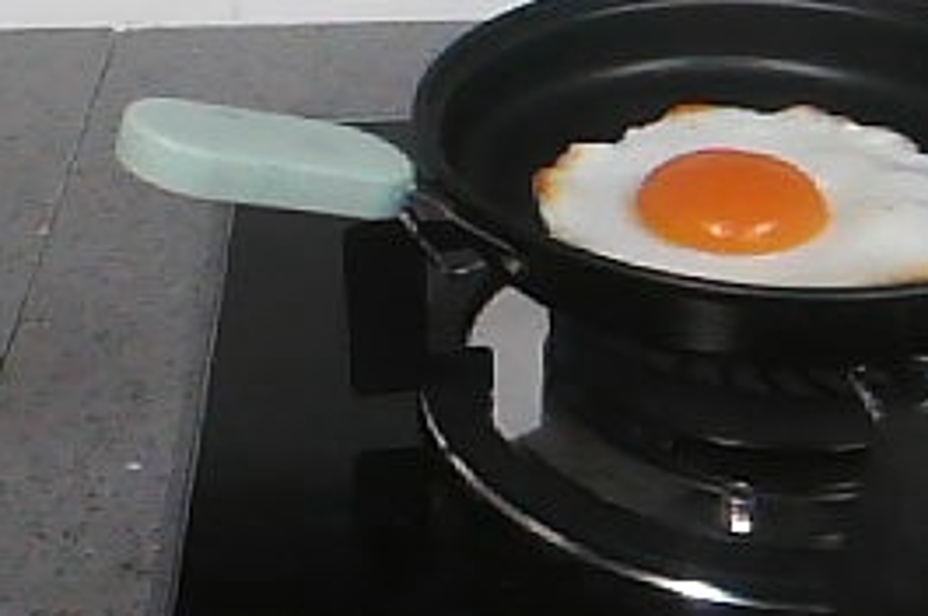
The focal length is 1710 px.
Give me the longest visible dimension of the pale green handle. (in cm) Leave out the unit. Answer: 6.4
What's the z-distance of the pale green handle from the camera, in cm? Leave out the unit. Answer: 33.8
